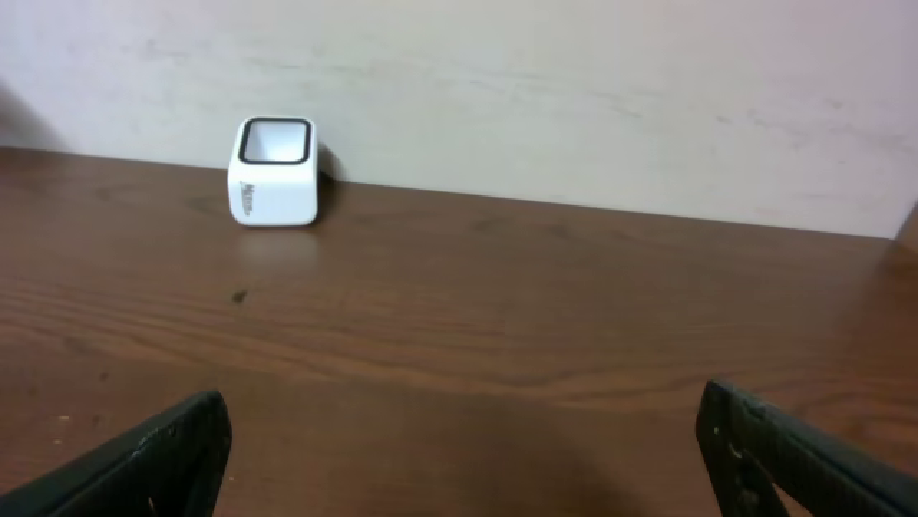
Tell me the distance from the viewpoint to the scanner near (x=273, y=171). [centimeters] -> Approx. 46.1 cm.
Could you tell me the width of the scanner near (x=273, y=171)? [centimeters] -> Approx. 8.6 cm.
